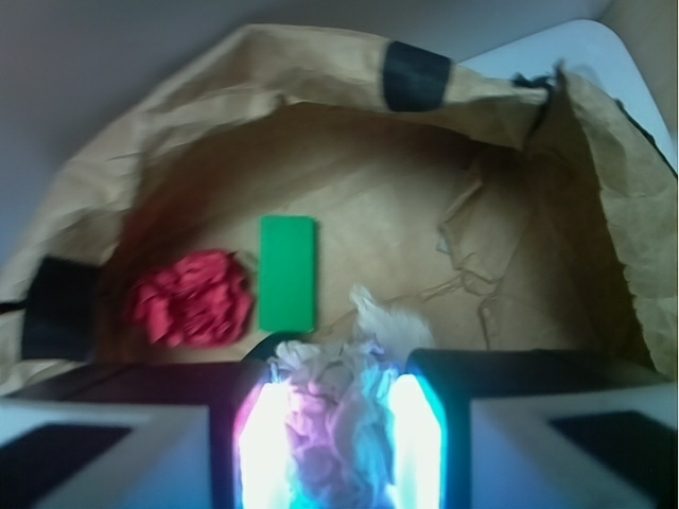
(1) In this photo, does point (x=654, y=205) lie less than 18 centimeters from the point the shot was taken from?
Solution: Yep.
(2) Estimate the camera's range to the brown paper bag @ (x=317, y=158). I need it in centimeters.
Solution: 18.3 centimeters.
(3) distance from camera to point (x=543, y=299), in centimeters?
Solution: 17.9 centimeters.
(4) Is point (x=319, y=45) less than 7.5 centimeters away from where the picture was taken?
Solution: Nope.
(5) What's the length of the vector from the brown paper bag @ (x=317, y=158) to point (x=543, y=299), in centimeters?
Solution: 14.0 centimeters.
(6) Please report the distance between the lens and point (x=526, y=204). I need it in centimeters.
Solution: 17.9 centimeters.
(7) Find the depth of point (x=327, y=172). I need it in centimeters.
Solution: 18.6 centimeters.
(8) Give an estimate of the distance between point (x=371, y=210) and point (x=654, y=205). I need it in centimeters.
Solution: 12.3 centimeters.
